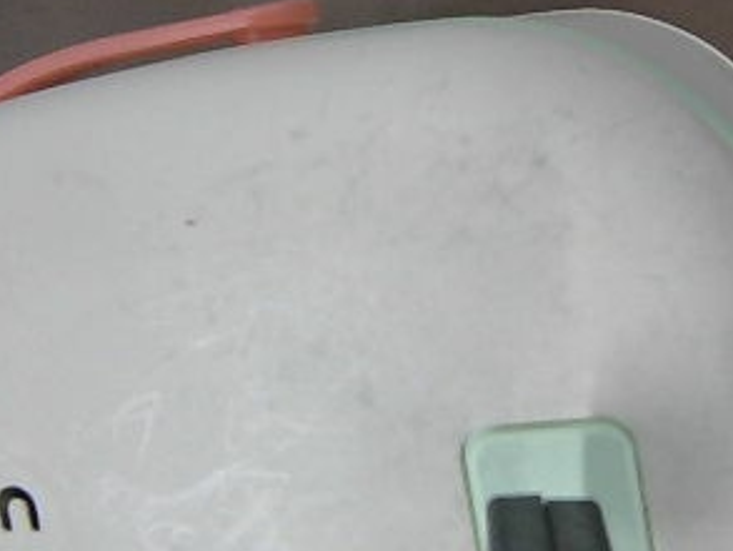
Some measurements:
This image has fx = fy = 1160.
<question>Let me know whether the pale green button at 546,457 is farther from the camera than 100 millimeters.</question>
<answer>yes</answer>
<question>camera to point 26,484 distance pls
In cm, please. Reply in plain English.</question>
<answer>From the lens, point 26,484 is about 20.6 centimeters away.</answer>
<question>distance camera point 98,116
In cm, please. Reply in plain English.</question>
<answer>Seen from the camera, point 98,116 lies at a depth of 19.4 centimeters.</answer>
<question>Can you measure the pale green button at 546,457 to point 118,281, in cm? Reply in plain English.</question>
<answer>The pale green button at 546,457 and point 118,281 sit about 7.3 centimeters from each other.</answer>
